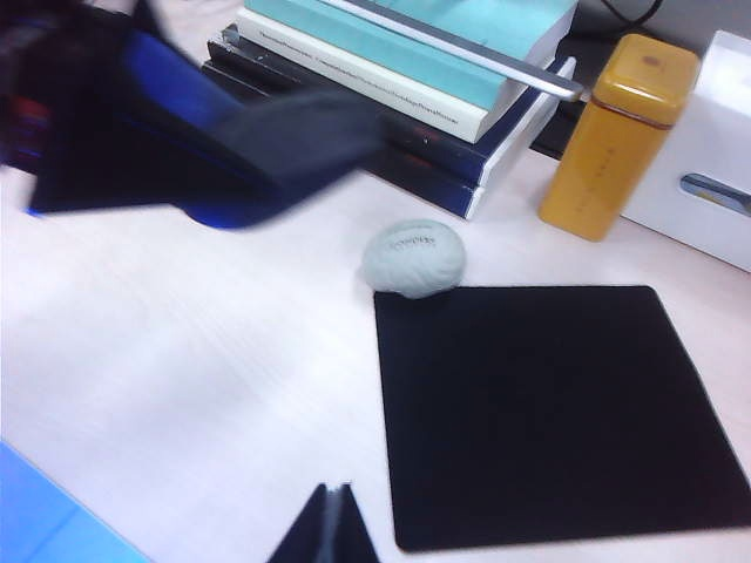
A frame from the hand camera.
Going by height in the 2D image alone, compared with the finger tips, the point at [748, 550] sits lower.
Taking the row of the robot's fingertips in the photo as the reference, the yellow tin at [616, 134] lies above it.
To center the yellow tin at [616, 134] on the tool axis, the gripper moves 6.6 in right and 1.1 in down.
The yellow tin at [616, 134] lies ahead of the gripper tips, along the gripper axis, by 12.6 in.
